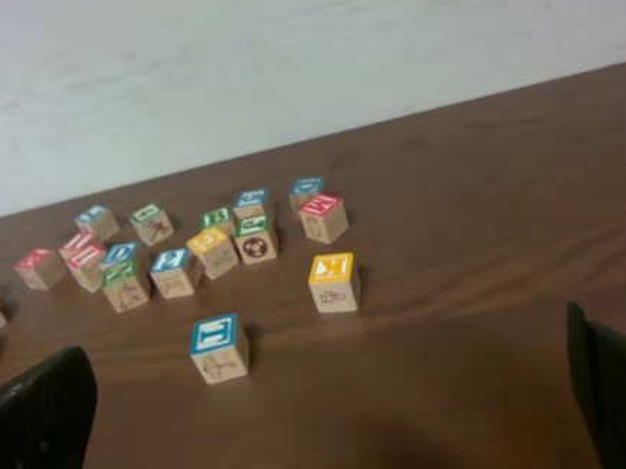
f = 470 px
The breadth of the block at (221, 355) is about 1.5 in.
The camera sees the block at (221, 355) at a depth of 11.9 in.
